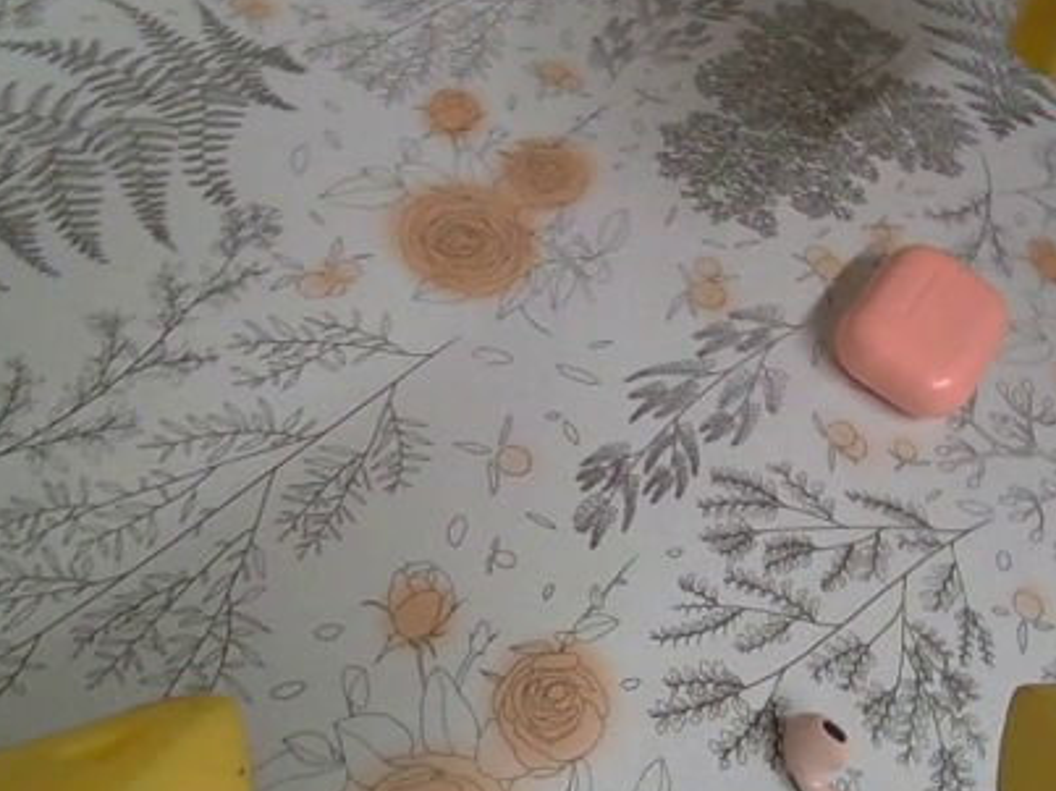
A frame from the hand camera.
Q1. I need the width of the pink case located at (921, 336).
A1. 4.3 cm.

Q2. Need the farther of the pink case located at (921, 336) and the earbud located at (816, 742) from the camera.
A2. The pink case.

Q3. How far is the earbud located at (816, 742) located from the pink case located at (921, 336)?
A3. 12.8 cm.

